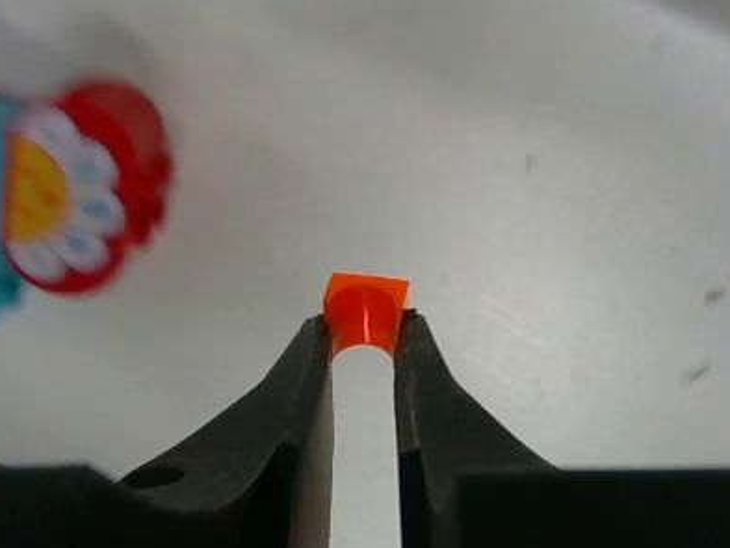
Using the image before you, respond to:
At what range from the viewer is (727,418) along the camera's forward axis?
23.6 cm

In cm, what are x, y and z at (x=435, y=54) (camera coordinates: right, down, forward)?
(2.1, -6.5, 21.3)

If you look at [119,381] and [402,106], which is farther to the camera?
[119,381]

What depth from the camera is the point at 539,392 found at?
0.25 meters

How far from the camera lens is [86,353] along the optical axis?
28.1 centimetres

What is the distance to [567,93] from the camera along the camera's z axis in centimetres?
20.9

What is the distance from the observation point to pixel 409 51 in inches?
8.42

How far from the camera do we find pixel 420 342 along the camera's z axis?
124mm

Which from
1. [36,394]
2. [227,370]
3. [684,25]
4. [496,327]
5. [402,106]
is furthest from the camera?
[36,394]

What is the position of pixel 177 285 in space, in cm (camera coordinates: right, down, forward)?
(-6.6, 0.4, 26.1)

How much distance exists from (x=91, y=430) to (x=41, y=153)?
127mm

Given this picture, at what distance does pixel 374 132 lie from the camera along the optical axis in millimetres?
225

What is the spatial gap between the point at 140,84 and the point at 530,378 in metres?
0.16

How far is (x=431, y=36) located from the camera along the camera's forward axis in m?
0.21

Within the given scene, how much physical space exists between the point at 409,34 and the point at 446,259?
0.233 ft

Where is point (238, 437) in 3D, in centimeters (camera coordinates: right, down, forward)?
(-1.5, 1.9, 8.8)

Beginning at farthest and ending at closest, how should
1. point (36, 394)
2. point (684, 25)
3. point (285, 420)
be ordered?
point (36, 394) > point (684, 25) > point (285, 420)

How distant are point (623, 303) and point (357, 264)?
8.6 cm

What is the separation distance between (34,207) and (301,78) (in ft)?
0.29

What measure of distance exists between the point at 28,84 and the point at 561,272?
0.19 meters

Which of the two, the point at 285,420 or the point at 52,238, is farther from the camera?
the point at 52,238

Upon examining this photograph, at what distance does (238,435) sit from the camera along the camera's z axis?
3.51 inches

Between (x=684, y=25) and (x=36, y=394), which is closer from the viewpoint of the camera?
(x=684, y=25)
